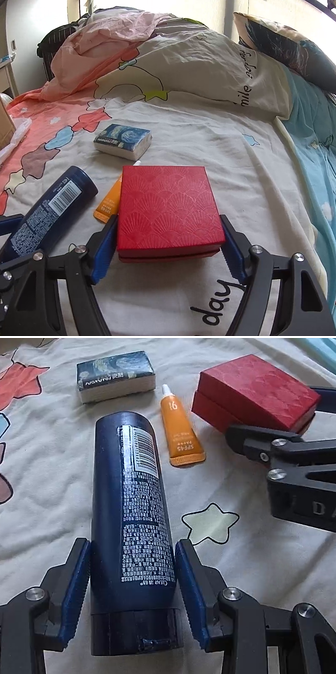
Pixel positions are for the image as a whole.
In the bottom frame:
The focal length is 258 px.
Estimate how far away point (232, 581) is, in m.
0.124
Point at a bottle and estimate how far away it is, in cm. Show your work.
Position in the image: (132, 512)
Endpoints: (91, 536), (170, 530)
Apparent span = √((170 − 91)² + (536 − 530)²) = 79 px
Physical span ≈ 3.6 cm
Depth = focal length × physical span / apparent span = 258 × 3.6 / 79 = 11.8 cm
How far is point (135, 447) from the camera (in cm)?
13.1
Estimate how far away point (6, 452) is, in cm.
19.1
